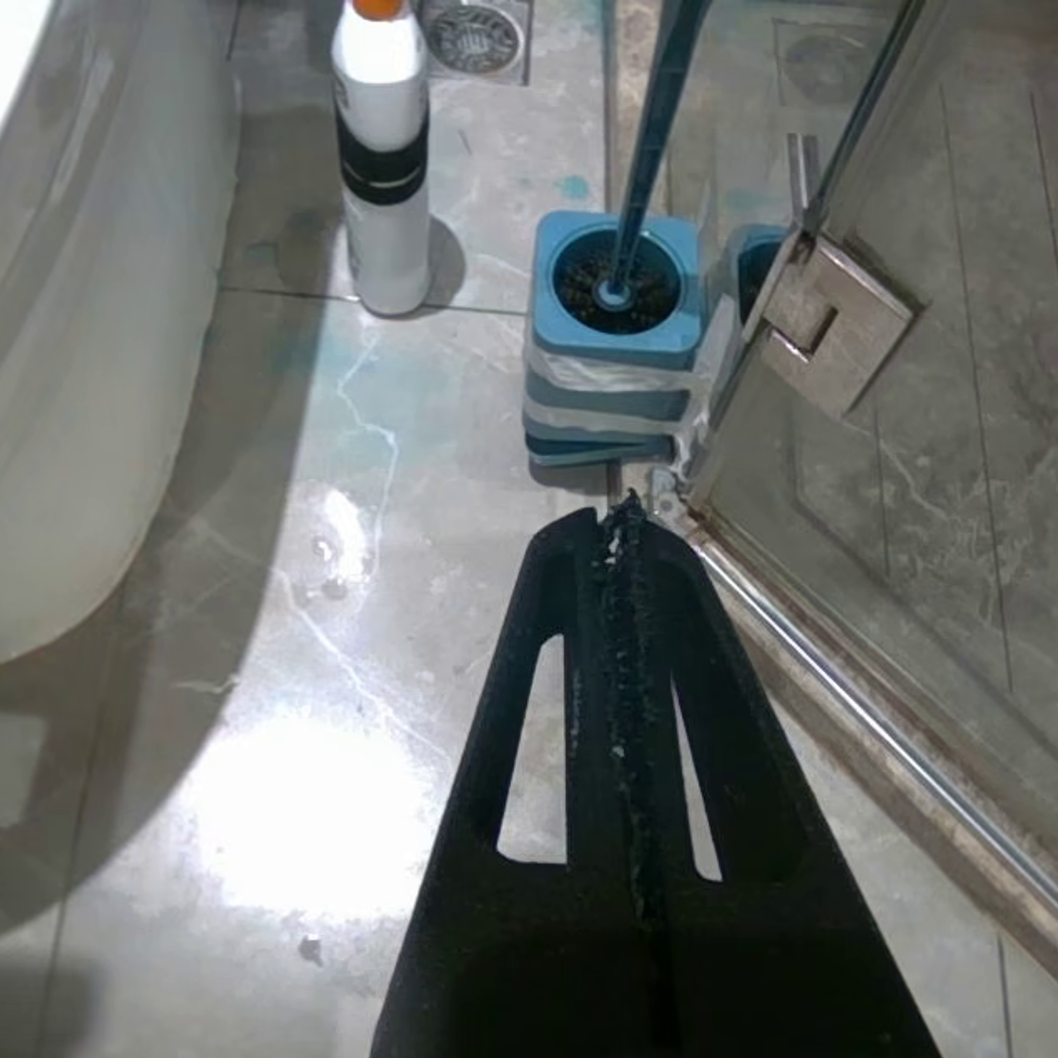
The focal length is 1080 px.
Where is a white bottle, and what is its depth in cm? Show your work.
Location: (383, 69)
Endpoints: (340, 159), (427, 155)
Size in the image = √((427 - 340)² + (159 - 155)²) = 87 px
Actual size ≈ 5.4 cm
Distance = focal length · actual size / size in the image = 1080 · 5.4 / 87 = 67.0 cm
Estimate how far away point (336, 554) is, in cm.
75.1
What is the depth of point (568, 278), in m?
0.648
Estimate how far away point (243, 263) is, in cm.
83.0
